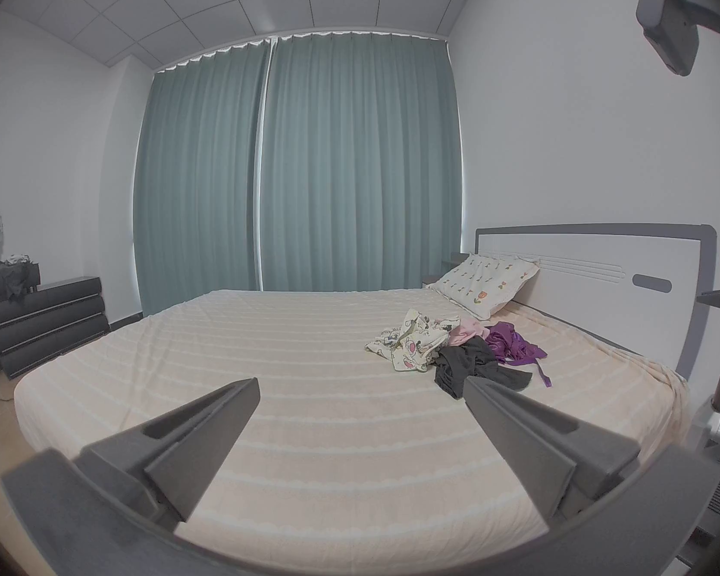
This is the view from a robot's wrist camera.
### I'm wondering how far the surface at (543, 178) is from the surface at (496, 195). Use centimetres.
43.3 cm.

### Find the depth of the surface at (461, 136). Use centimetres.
163.9 cm.

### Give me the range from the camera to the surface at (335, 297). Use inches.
55.8 in.

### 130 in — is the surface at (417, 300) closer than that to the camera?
Yes.

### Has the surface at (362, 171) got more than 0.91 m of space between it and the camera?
Yes.

